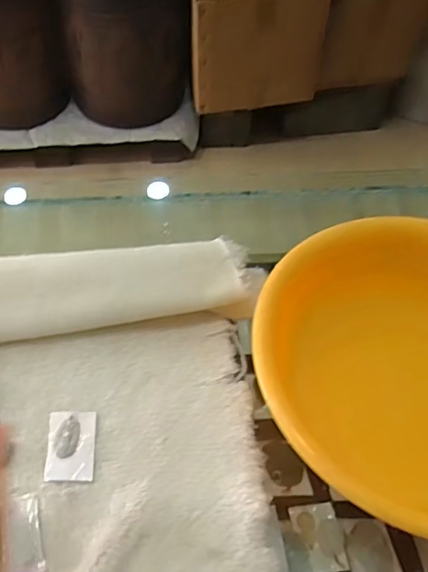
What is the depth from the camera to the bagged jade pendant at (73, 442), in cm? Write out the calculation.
Edge pixels: (70, 411), (70, 482)
Actual span parallel to the image plane ≈ 6.5 cm
Apparent span = 482 - 411 = 71 px
Focal length ≈ 540 px
Depth = focal length · actual span / apparent span = 540 · 6.5 / 71 = 49.4 cm
